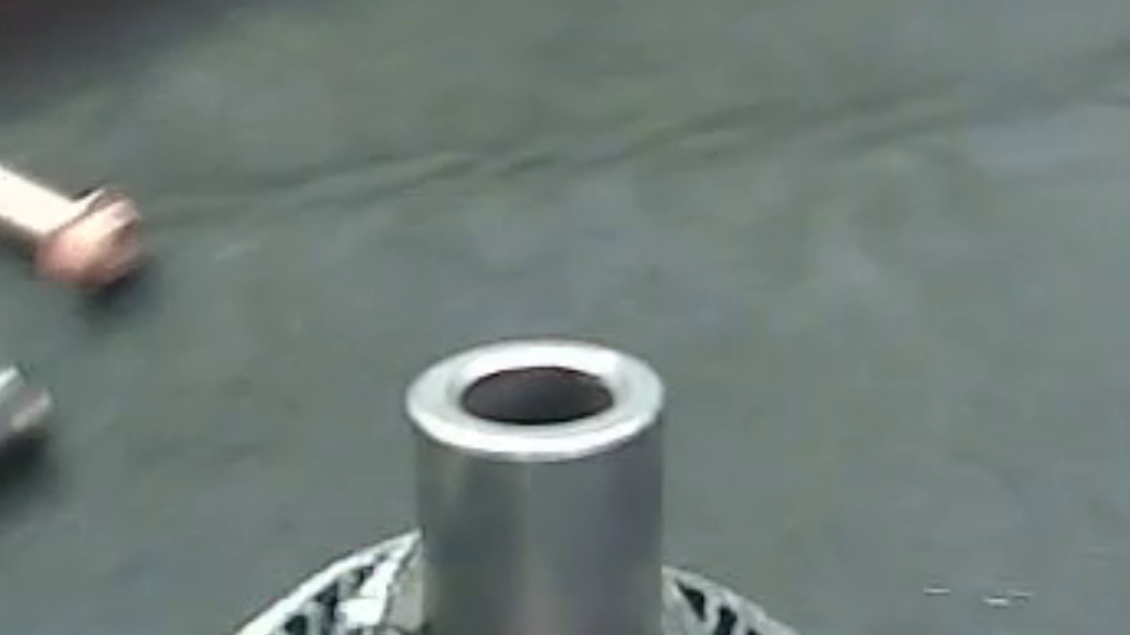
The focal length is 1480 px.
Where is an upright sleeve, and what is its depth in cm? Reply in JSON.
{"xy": [535, 469], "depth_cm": 11.5}
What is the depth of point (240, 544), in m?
0.306
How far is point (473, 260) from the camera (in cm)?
32.5
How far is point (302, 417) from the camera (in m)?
0.314
